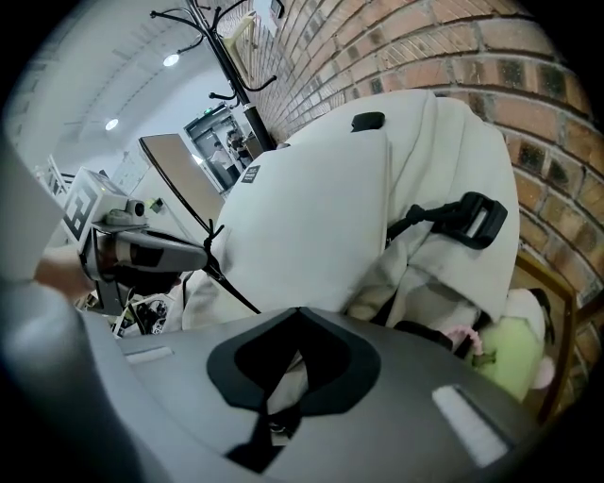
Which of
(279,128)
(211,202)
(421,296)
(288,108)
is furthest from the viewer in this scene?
(211,202)

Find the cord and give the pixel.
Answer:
(209, 246)

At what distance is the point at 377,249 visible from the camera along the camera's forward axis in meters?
0.069

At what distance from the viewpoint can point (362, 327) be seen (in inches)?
2.79

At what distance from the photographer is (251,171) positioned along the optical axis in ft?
0.666

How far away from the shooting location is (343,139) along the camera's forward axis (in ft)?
0.348

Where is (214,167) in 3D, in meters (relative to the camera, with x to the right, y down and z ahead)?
(-2.833, -2.332, 3.920)

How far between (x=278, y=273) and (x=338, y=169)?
9.5cm

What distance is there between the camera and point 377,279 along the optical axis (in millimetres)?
85

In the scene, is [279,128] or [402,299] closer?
[402,299]

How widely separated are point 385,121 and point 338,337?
0.160 meters

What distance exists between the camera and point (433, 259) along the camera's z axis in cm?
6.8

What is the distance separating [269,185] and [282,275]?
10.4 centimetres

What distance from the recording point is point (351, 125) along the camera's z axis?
11.5cm

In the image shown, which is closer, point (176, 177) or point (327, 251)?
point (327, 251)

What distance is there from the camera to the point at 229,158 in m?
3.793

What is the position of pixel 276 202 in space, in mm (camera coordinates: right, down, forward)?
(-25, -37, 140)

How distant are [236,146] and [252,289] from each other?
453.5 centimetres
